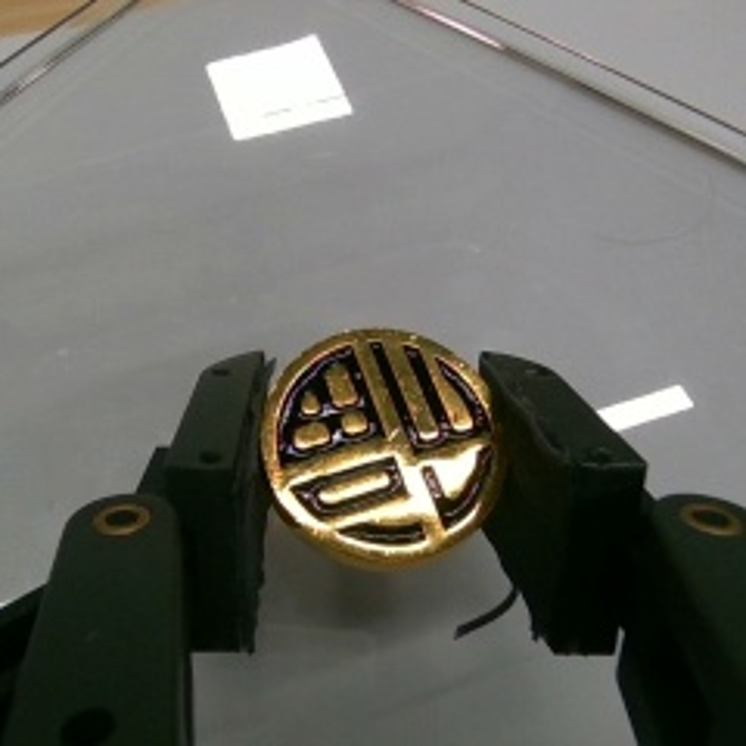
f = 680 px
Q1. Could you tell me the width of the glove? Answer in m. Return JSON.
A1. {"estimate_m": null}

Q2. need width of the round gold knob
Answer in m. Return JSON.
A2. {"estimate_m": 0.031}

